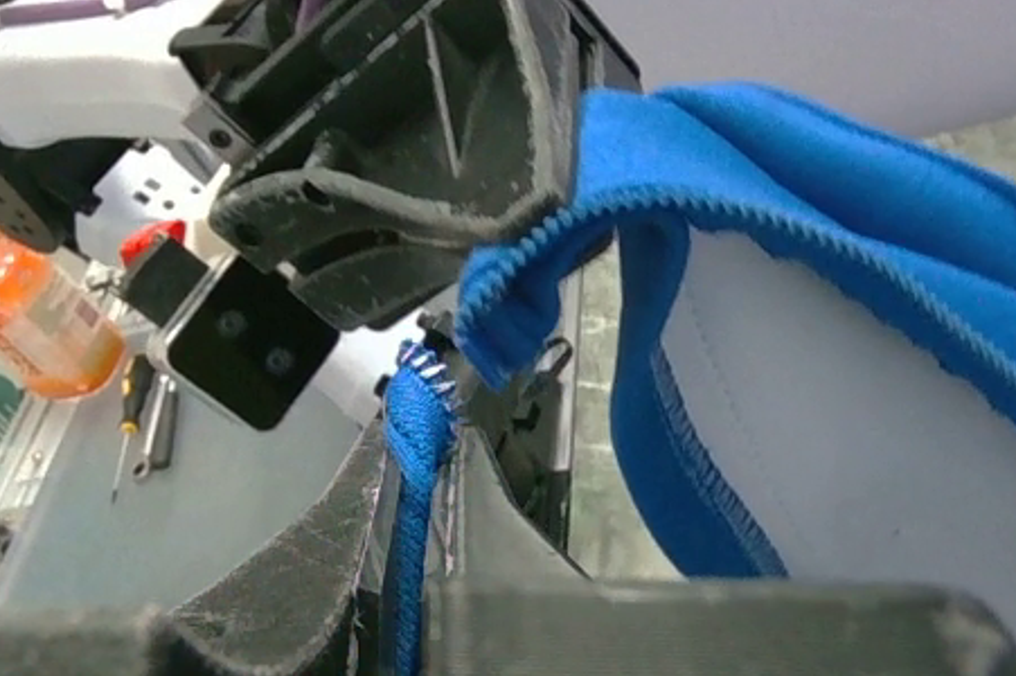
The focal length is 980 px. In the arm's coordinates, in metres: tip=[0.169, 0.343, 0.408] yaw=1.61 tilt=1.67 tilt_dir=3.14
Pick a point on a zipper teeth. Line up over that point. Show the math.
Zipper teeth: at (663, 199)
Where the gripper would land: below the picture
Error right in the picture ≈ 0.041 m
Error up in the picture ≈ 0.035 m
Picture right, in the arm's axes = (cos(yaw), sin(yaw)) = (cos(1.61), sin(1.61)) = (-0.039, 0.999)
Picture up, in the arm's axes = (-sin(yaw), cos(yaw)) = (-0.999, -0.039)
Move = error right × picture right + error up × picture up = 0.041 × (-0.039, 0.999) + 0.035 × (-0.999, -0.039) = (-0.037, 0.040) m
Target = tip + move = (0.169, 0.343) + (-0.037, 0.040) = (0.132, 0.383) m
Distance to move = √((-0.037)² + 0.040²) = 0.054 m
Already lined up (within 0.02 m)? 0.054 ≥ 0.02, so no
